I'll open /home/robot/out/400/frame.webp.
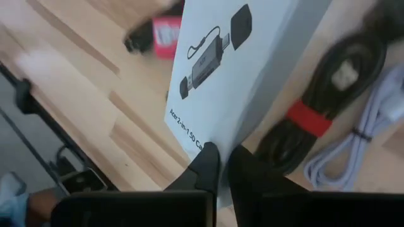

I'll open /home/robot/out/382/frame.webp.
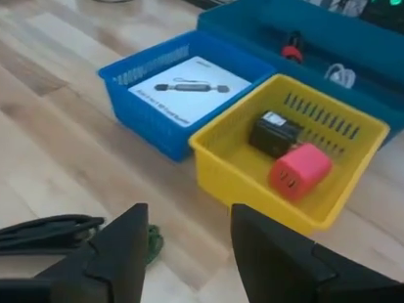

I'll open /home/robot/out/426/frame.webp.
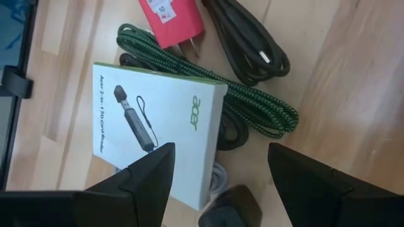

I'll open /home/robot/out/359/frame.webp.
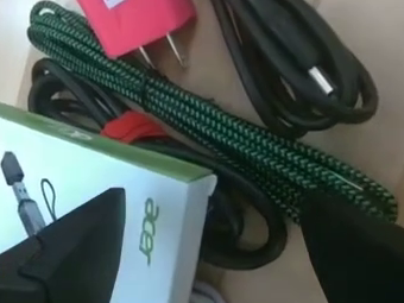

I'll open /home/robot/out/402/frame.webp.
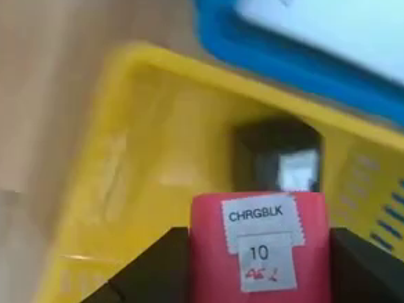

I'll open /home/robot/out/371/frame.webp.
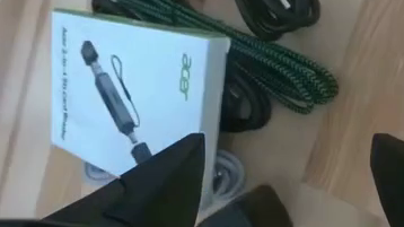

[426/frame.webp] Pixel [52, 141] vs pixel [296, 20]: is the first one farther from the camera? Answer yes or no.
yes
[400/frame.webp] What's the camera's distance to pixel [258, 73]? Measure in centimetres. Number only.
8
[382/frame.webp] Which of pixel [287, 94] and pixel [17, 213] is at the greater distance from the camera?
pixel [287, 94]
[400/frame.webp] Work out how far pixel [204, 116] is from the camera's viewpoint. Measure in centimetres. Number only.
11
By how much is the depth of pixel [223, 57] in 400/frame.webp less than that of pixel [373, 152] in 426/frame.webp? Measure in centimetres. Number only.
4
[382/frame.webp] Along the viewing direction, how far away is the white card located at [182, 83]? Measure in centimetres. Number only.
34
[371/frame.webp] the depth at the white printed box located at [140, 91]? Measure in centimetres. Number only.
19
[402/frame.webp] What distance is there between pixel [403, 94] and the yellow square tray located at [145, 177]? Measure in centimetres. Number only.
11
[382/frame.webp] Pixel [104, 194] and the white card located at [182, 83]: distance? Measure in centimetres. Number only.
15
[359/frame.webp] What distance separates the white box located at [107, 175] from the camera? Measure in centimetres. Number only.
12
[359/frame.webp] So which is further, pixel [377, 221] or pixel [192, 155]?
pixel [192, 155]
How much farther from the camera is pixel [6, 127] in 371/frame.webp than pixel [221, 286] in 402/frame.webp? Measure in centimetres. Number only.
22
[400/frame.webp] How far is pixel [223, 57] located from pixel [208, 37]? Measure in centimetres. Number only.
2
